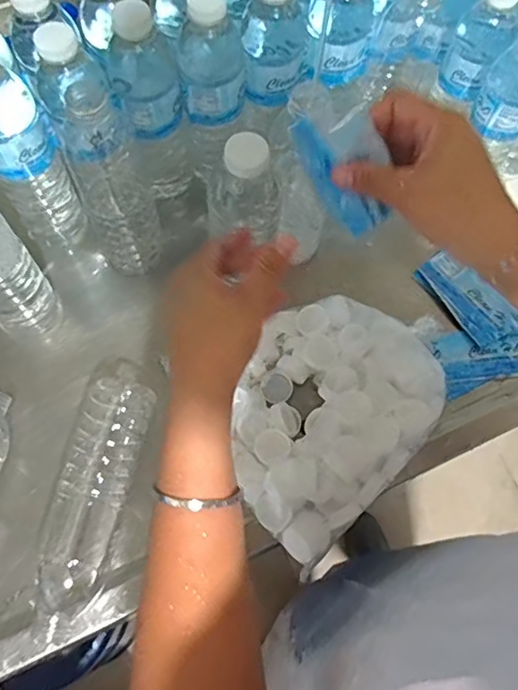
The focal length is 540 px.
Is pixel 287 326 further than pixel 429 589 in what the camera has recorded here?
Yes

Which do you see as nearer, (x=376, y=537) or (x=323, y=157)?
(x=323, y=157)

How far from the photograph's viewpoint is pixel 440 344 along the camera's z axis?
541 mm

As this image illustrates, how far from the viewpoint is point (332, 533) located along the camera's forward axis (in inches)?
17.92

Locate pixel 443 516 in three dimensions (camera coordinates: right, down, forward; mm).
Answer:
(448, 417, 1321)

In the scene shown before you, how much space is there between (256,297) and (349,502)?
0.726 ft

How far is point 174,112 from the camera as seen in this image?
50.3 cm

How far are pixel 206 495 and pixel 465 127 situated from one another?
10.33 inches

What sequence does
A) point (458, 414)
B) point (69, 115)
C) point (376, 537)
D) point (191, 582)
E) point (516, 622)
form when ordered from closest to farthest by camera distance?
point (516, 622)
point (191, 582)
point (69, 115)
point (458, 414)
point (376, 537)

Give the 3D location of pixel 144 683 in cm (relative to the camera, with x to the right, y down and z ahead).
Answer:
(-6.1, 18.1, 29.0)

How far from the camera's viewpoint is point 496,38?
0.56 meters

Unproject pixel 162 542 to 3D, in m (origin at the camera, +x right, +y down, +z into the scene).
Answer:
(-0.055, 0.112, 0.307)

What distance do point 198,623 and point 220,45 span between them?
1.492 feet

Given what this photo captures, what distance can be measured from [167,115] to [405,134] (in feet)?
0.81

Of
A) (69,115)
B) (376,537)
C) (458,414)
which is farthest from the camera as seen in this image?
(376,537)

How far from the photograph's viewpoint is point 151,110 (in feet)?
1.59

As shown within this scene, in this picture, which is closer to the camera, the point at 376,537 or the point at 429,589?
the point at 429,589

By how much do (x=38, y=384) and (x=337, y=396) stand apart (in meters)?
0.30

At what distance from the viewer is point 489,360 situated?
0.54 metres

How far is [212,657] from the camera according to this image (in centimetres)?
29.3

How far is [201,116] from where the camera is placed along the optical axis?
51.1 cm

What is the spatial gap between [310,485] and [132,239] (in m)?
0.30

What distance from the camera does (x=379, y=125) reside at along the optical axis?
0.34 meters
